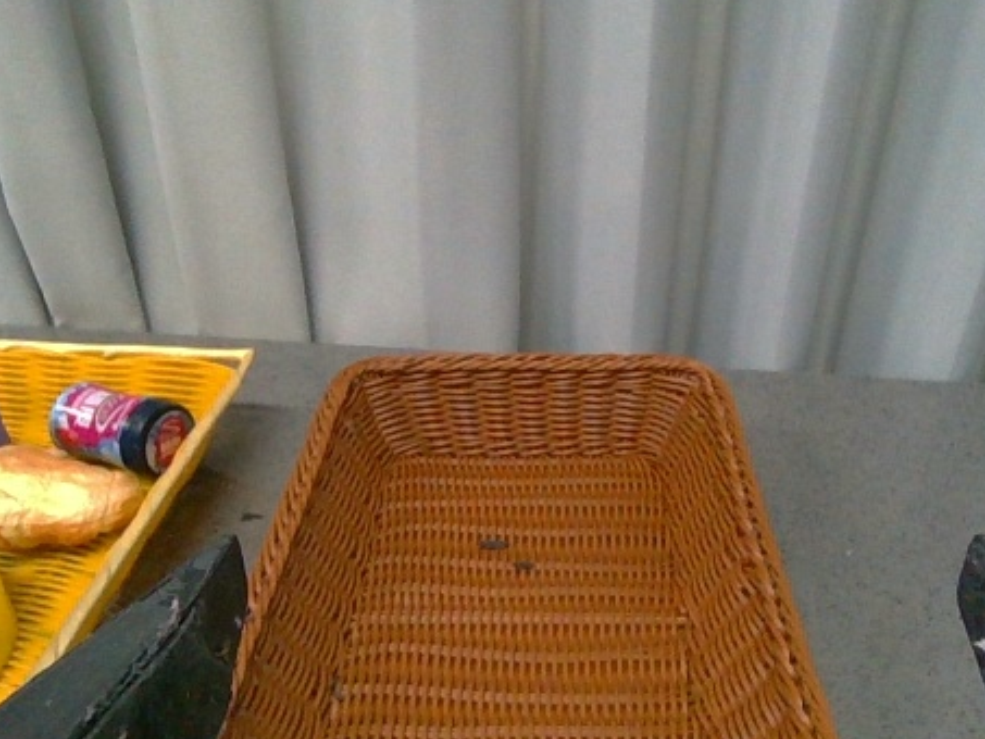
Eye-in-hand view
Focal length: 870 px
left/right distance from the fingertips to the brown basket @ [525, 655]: Left 0.4 centimetres
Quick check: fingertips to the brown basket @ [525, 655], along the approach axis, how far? 22.1 centimetres
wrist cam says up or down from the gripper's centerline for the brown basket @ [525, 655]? Down
